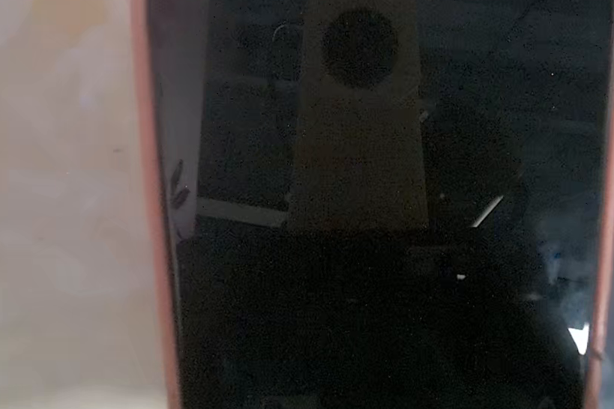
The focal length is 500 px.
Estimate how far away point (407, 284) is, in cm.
8.1
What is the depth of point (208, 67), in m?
0.074
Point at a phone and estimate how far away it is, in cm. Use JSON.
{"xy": [385, 57], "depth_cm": 7.5}
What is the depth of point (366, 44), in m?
0.074
